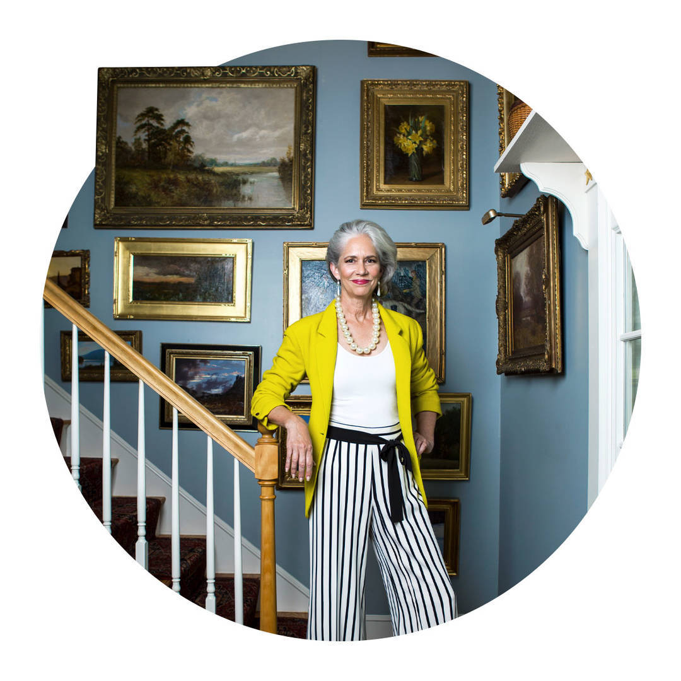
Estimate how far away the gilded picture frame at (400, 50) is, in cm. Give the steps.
Edge pixels: (367, 54), (434, 54)
Real size ≈ 32.7 cm
Size in pixels = 434 - 367 = 67 px
Focal length ≈ 580 px
Depth = focal length · real size / size in pixels = 580 · 32.7 / 67 = 283.1 cm
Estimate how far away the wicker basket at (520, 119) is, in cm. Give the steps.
Edge pixels: (531, 107), (509, 142)
Real size ≈ 14.2 cm
Size in pixels = √((531 - 509)² + (142 - 107)²) = 41 px
Depth = focal length · real size / size in pixels = 580 · 14.2 / 41 = 200.9 cm
